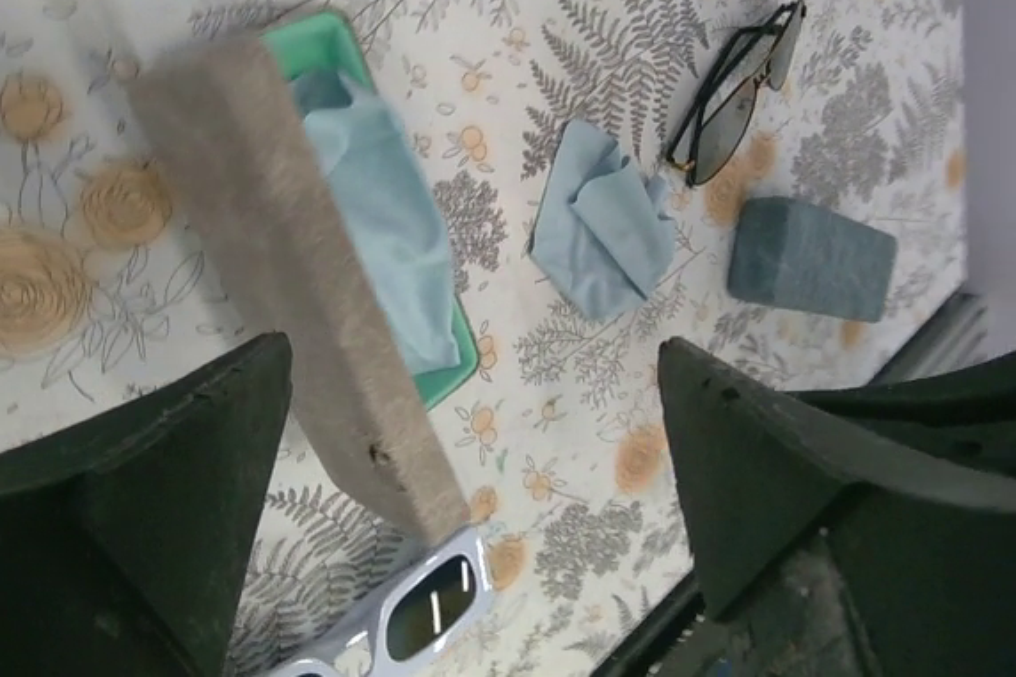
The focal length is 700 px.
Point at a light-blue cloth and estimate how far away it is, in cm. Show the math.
Position in the image: (604, 233)
Opposite edges: (581, 312), (628, 159)
Size in the image = sqrt((628 - 581)**2 + (312 - 159)**2) = 160 px
Physical size ~ 8.0 cm
Distance = focal length * physical size / size in the image = 700 * 8.0 / 160 = 35.0 cm
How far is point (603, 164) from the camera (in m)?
0.351
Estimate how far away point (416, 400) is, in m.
0.202
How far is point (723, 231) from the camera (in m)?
0.430
